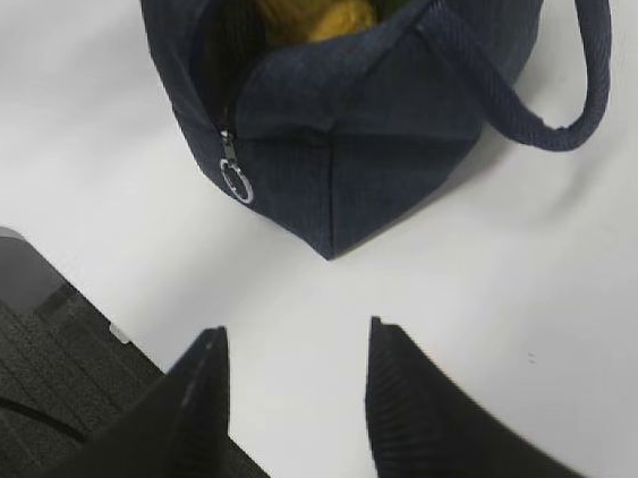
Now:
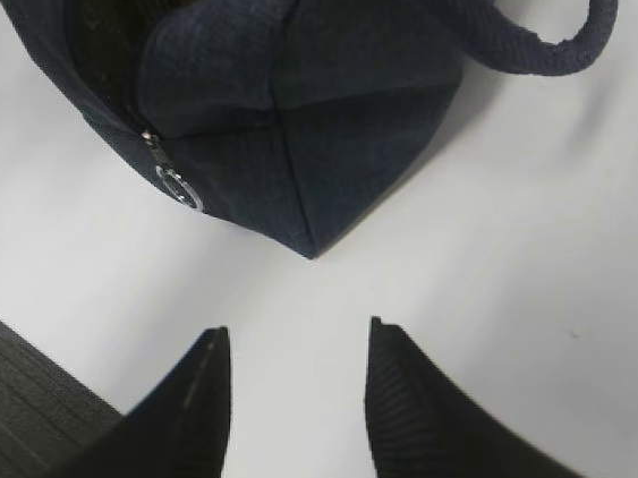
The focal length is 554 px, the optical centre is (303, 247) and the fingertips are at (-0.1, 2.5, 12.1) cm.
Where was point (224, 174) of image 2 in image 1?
[276, 176]
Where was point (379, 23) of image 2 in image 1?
[428, 89]
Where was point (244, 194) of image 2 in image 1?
[286, 195]
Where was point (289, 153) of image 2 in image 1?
[332, 169]
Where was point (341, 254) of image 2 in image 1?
[354, 261]
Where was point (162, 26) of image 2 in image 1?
[271, 58]
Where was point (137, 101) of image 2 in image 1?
[236, 107]
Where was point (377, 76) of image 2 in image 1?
[417, 124]
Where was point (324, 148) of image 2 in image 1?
[361, 172]
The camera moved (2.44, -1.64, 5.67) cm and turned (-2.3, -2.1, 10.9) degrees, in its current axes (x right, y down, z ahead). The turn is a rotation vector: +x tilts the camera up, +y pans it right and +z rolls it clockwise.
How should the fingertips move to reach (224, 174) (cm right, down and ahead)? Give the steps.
Same point in image 1: (276, 176)
Lens distortion: small
Corrected for the turn = (276, 176) rotated by (2.3, 2.1, -10.9) degrees = (281, 158)
Shift in x = 281 - 224 = 57 px
Pixels from centre = 281 - 303 = -22 px
Depth = (focal length * move right - pixels from centre * move ahead) / shift = (554 * 2.44 - (-22) * 5.67) / 57 = (1351.76 - (-124.74)) / 57 = 1476.5 / 57 = 25.9 cm
Right of the camera = (x - centre x) * depth / focal length = (224 - 303) * 25.9 / 554 = -3.7 cm
Down from the camera = (y - centre y) * depth / focal length = (174 - 247) * 25.9 / 554 = -3.4 cm
Offset = (right, down, depth) - fingertips = (-3.7, -3.4, 25.9) - (-0.1, 2.5, 12.1) = (-3.6, -5.9, 13.8) cm
If I closed now, would that point be between the fingertips? no
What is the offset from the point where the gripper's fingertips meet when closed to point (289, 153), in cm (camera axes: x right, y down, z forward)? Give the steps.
Same point in image 1: (332, 169)
Lens distortion: small
Corrected for the turn = (332, 169) rotated by (2.3, 2.1, -10.9) degrees = (335, 140)
Shift in x = 335 - 289 = 46 px
Pixels from centre = 335 - 303 = 32 px
Depth = (focal length * move right - pixels from centre * move ahead) / shift = (554 * 2.44 - 32 * 5.67) / 46 = (1351.76 - 181.44) / 46 = 1170.32 / 46 = 25.4 cm
Right of the camera = (x - centre x) * depth / focal length = (289 - 303) * 25.4 / 554 = -0.6 cm
Down from the camera = (y - centre y) * depth / focal length = (153 - 247) * 25.4 / 554 = -4.3 cm
Offset = (right, down, depth) - fingertips = (-0.6, -4.3, 25.4) - (-0.1, 2.5, 12.1) = (-0.5, -6.8, 13.3) cm
If I closed now, would that point be between the fingertips? no
